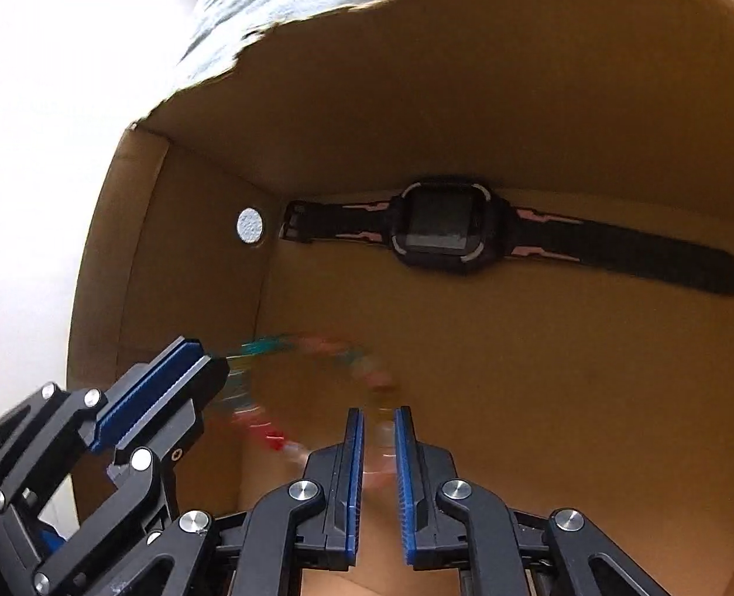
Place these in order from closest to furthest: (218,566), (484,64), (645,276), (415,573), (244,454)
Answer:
(218,566) < (484,64) < (645,276) < (415,573) < (244,454)

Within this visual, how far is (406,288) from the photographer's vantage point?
0.16m

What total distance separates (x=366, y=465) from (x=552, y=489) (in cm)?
8.6

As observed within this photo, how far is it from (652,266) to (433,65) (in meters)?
0.11

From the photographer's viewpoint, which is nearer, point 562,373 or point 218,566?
point 218,566

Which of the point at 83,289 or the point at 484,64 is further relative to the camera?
the point at 83,289

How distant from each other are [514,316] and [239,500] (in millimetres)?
199

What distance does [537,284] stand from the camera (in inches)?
5.28

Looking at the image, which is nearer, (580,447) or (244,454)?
(580,447)

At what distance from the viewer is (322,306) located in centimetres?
18.7

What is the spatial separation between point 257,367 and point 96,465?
110mm

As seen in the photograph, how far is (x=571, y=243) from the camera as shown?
0.12 m

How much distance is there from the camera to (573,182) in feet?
0.39

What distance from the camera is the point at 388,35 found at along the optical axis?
76 millimetres

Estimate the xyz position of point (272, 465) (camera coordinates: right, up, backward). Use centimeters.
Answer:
(-5.6, -9.6, -18.7)

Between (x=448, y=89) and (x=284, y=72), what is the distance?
51mm

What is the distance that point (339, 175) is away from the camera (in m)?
0.17

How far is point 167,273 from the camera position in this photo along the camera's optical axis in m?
0.16

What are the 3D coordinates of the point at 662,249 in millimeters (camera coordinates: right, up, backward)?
(115, 23, -105)

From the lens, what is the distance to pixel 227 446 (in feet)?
0.63

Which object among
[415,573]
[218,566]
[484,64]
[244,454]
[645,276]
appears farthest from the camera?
[244,454]

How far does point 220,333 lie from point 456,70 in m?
0.17

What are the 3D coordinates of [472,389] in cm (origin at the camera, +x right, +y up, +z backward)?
(4.3, -3.8, -14.1)
